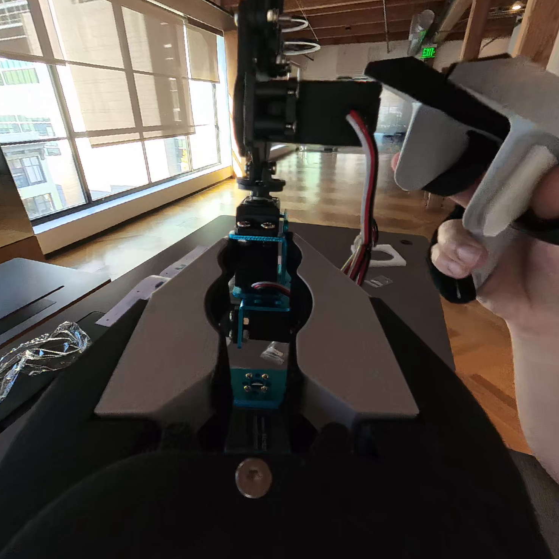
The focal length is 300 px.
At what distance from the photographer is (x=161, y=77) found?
180.01 inches

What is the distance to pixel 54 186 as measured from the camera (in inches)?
134.09

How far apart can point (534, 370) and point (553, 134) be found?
0.521 ft

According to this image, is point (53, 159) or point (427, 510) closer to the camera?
point (427, 510)

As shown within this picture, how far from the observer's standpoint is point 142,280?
0.726m

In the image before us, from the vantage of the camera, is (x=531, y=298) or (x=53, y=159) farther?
(x=53, y=159)

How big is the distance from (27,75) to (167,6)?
242.0 centimetres

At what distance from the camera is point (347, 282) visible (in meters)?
0.102

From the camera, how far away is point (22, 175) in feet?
10.067

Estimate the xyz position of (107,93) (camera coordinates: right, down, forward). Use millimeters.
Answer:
(-2294, -2477, 3786)

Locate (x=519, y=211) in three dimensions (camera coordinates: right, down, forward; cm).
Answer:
(11.1, -3.2, 14.7)

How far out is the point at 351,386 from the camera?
71 millimetres

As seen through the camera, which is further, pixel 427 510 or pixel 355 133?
pixel 355 133

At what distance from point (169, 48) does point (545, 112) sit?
238.00 inches

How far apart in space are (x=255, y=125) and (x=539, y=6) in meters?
2.956

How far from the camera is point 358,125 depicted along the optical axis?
0.100 meters

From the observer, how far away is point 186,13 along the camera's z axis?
14.622ft
